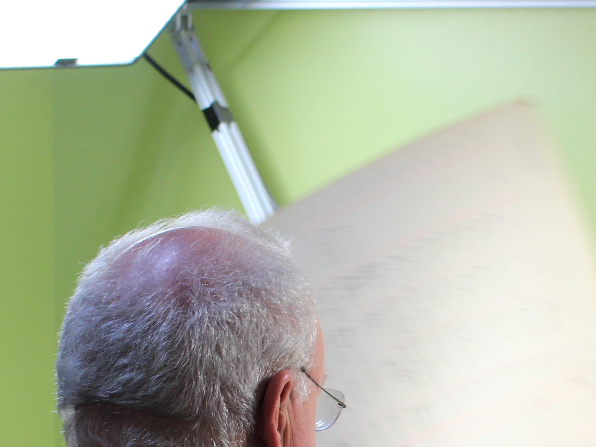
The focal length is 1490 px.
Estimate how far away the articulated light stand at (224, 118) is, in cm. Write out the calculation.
Opposite edges: (175, 16), (265, 219)
Actual size ≈ 34.2 cm
Size in the image = sqrt((265 - 175)^2 + (219 - 16)^2) = 222 px
Depth = focal length * actual size / size in the image = 1490 * 34.2 / 222 = 229.5 cm
